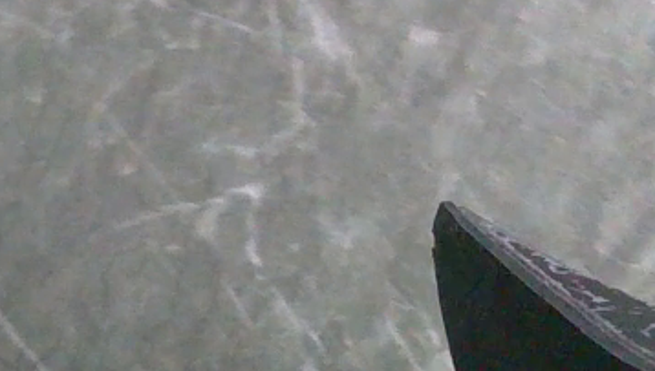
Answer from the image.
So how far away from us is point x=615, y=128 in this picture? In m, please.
0.221
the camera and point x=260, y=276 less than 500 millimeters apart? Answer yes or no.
Yes.
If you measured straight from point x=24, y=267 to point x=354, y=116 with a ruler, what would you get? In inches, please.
4.4
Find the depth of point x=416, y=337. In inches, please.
9.4
